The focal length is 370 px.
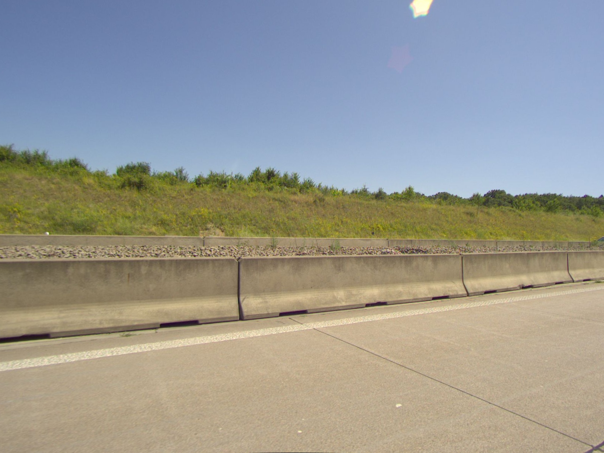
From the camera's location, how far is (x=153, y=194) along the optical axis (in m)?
31.5

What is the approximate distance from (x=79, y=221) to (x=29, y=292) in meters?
23.4

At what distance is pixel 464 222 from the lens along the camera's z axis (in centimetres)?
5161

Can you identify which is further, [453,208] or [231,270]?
[453,208]

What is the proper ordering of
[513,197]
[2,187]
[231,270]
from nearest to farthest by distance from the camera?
[231,270], [2,187], [513,197]

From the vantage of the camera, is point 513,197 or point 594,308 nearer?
point 594,308

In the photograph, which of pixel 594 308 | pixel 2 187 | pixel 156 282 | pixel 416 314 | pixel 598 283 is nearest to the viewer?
pixel 156 282

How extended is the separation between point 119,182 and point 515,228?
5470 cm

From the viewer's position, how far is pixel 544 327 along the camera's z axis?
6.09 metres

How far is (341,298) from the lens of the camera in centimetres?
740

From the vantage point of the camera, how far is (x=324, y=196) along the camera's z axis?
140ft

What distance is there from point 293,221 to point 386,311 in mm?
29359

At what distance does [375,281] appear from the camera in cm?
802

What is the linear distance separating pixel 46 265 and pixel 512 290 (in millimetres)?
10539

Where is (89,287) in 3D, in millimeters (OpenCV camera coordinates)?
(-3065, 847, 5307)

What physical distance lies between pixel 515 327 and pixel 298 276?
3.69 m

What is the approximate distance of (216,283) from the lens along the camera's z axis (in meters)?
6.21

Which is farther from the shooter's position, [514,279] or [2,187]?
[2,187]

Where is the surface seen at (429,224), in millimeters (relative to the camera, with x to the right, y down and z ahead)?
(15769, -197, 46165)

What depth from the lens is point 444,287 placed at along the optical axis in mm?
8980

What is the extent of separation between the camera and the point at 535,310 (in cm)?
744

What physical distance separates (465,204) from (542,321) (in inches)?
2217

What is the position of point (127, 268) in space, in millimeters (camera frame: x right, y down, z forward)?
(-2649, 604, 5576)
